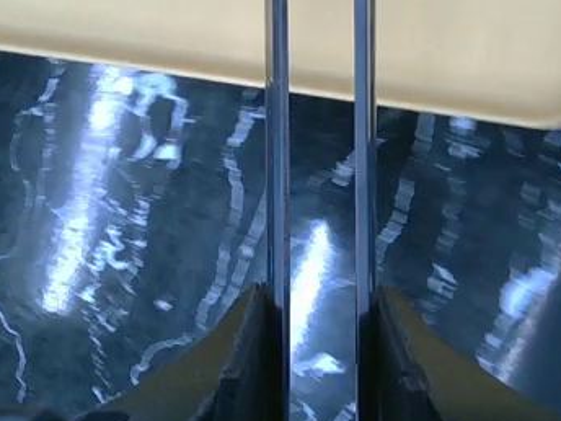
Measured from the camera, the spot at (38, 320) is 0.32 metres away.
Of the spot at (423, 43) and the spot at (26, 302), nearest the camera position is the spot at (423, 43).
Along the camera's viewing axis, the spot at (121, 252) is 0.31 metres out.
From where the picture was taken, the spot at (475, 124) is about 0.27 metres away.
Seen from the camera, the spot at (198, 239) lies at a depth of 0.30 metres.
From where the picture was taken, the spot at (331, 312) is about 0.30 metres away.
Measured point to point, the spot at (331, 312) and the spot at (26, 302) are 0.15 metres apart.
